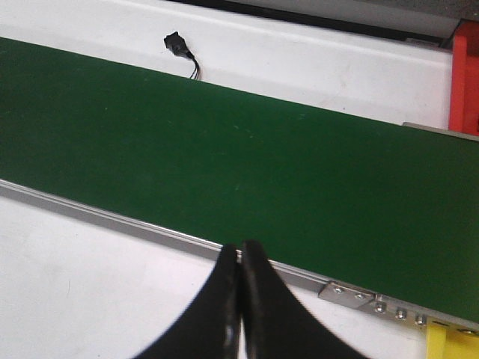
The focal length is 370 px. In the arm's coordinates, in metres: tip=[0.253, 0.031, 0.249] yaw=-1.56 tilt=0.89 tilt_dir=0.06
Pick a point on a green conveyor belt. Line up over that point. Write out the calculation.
Green conveyor belt: at (367, 203)
Spot straight below the gripper: (259, 333)
Gap right in the picture ≈ 0.090 m
Gap up in the picture ≈ 0.089 m
Picture right, in the arm's axes = (cos(yaw), sin(yaw)) = (cos(-1.56), sin(-1.56)) = (0.011, -1.000)
Picture up, in the arm's axes = (-sin(yaw), cos(yaw)) = (1.000, 0.011)
Move = gap right * picture right + gap up * picture up = 0.090 * (0.011, -1.000) + 0.089 * (1.000, 0.011) = (0.090, -0.089) m
Goal = tip + move = (0.253, 0.031) + (0.090, -0.089) = (0.343, -0.058) m
Distance to move = sqrt(0.090^2 + (-0.089)^2) = 0.127 m
Already lined up (within 0.02 m)? 0.127 >= 0.02, so no
